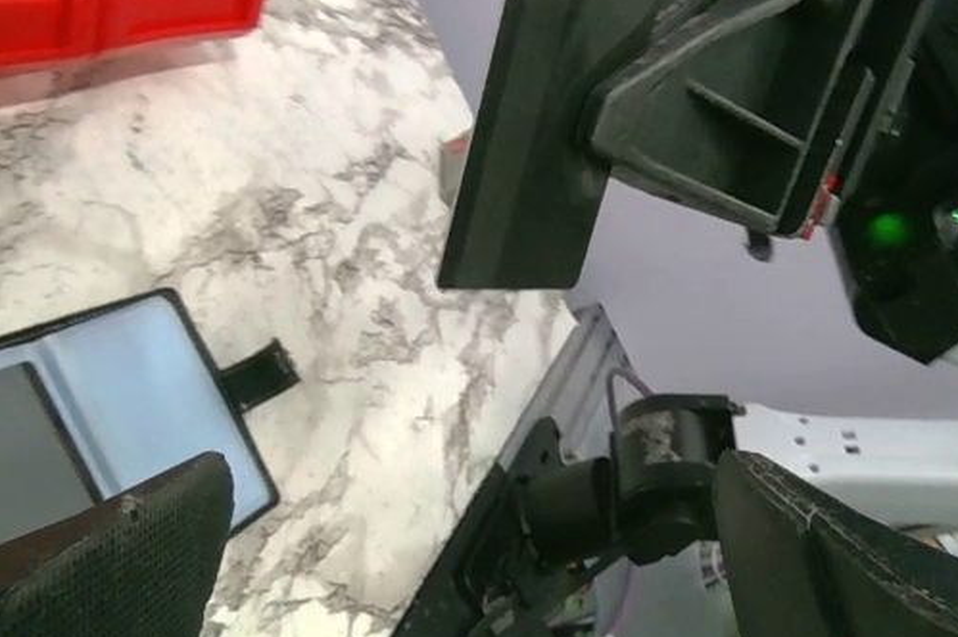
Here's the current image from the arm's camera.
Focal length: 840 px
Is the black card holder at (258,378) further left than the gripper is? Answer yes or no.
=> Yes
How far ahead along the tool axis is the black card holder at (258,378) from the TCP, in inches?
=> 5.9
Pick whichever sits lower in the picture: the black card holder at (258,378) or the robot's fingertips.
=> The robot's fingertips
